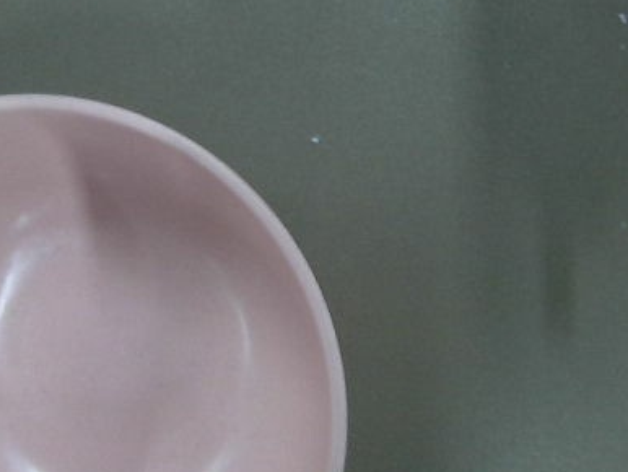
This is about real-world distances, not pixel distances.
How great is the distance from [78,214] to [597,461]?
0.159 meters

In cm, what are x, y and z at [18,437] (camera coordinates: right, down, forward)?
(-8.1, 5.5, 21.8)

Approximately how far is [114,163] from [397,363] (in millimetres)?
94

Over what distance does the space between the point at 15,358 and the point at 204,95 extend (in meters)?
0.090

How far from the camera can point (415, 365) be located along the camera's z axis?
21.3cm

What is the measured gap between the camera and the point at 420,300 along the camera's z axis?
0.694 feet

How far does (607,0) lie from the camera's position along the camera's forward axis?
0.198 m

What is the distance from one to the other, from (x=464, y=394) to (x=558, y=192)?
0.204ft

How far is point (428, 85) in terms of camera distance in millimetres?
206

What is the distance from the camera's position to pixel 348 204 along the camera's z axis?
212 millimetres

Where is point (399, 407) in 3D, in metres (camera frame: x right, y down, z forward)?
(0.024, 0.048, 0.215)

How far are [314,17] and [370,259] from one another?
0.070m

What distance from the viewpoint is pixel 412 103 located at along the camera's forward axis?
0.678 ft

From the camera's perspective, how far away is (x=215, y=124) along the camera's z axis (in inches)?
8.44

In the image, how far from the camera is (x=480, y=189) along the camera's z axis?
0.678ft

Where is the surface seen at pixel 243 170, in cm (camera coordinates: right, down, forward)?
(-2.0, -1.9, 21.5)

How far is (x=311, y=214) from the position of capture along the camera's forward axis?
213mm
